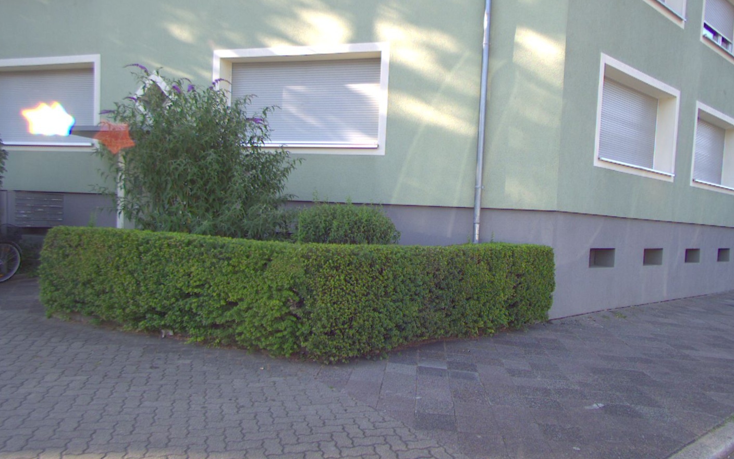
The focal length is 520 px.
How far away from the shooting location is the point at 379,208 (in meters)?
7.02

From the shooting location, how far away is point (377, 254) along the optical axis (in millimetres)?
5089

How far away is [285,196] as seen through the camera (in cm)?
876

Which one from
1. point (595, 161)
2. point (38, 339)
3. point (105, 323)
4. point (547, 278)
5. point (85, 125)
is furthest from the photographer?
point (85, 125)

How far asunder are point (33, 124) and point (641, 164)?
1177 centimetres

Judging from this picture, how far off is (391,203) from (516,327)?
2.70 meters

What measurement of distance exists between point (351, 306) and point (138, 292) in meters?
2.31

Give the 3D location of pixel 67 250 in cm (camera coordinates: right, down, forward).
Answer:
(-325, 22, 568)

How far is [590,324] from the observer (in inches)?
293

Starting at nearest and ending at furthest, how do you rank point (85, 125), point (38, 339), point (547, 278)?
1. point (38, 339)
2. point (547, 278)
3. point (85, 125)

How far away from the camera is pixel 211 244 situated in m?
5.09

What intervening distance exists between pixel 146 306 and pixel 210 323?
2.32 feet

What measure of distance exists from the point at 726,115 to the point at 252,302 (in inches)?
469

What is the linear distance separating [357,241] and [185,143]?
2467 millimetres

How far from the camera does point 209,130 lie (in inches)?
247

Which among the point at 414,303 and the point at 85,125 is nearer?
the point at 414,303

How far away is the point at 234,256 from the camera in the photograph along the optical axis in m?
4.97

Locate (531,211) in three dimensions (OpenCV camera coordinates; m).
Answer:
(2.47, -0.26, 7.72)

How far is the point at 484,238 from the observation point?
790 centimetres

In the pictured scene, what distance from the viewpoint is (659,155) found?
10.3 m

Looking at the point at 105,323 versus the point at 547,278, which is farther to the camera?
the point at 547,278

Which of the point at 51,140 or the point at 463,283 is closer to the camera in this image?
the point at 463,283

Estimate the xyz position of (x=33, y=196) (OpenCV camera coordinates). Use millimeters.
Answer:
(-5554, -523, 8747)
